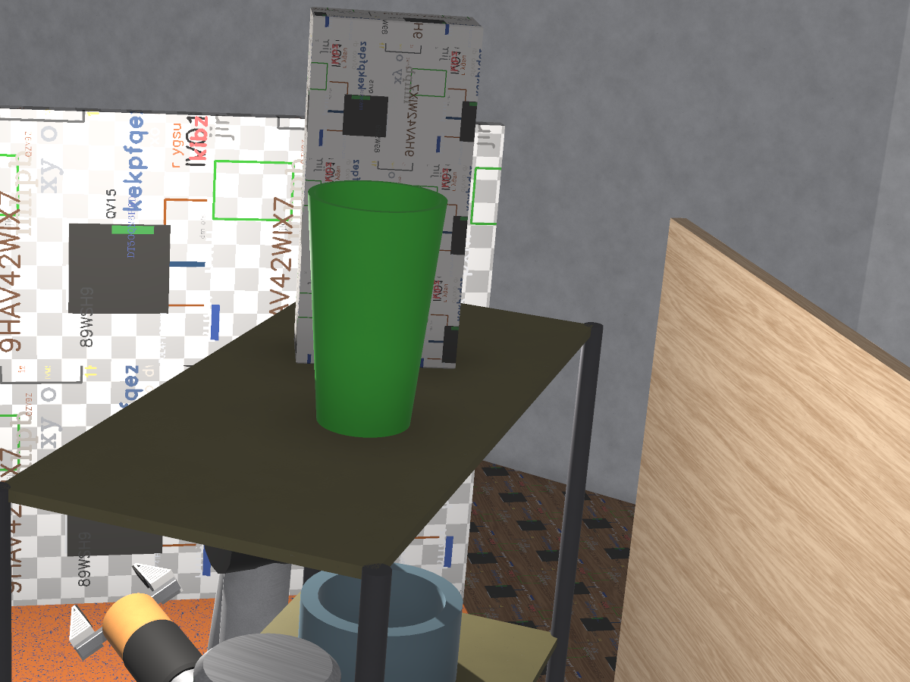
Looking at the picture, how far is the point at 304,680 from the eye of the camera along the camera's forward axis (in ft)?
2.36

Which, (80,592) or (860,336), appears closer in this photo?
(860,336)

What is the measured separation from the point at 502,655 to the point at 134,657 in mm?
618

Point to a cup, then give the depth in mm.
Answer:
[371, 299], 744 mm

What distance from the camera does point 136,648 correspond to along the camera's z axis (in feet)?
5.00

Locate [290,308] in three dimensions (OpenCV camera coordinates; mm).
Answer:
(-97, -19, 960)

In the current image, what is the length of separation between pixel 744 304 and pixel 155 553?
29.26 inches

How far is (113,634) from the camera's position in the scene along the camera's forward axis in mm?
1558

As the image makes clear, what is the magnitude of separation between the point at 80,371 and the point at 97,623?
0.29m

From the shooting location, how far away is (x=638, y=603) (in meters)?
2.06

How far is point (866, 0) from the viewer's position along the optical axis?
367.0 cm

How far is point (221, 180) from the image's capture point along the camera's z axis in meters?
1.79

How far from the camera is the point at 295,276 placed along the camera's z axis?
1849mm

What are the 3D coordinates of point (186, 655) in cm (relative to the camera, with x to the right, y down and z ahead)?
(-24.8, 29.1, 150.0)

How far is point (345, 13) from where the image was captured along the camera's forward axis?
2.724 ft

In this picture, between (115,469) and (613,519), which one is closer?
(115,469)

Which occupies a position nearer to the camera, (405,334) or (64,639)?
(405,334)

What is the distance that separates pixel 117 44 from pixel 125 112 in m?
3.18
